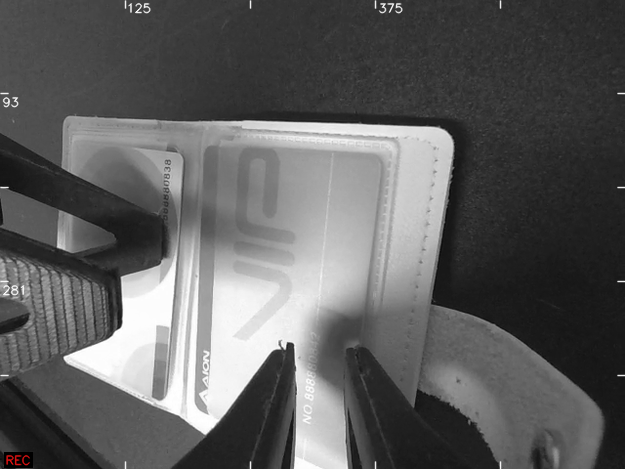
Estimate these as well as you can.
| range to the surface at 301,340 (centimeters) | 11 |
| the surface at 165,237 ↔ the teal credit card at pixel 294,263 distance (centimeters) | 5 |
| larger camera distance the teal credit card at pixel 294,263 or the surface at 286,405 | teal credit card at pixel 294,263 |
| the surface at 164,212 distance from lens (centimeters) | 13 |
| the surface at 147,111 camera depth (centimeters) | 14 |
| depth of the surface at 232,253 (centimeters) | 11 |
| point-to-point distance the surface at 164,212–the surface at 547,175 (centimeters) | 11 |
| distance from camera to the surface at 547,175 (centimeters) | 8 |
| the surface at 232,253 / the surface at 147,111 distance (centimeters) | 7 |
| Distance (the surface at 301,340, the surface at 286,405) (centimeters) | 3 |
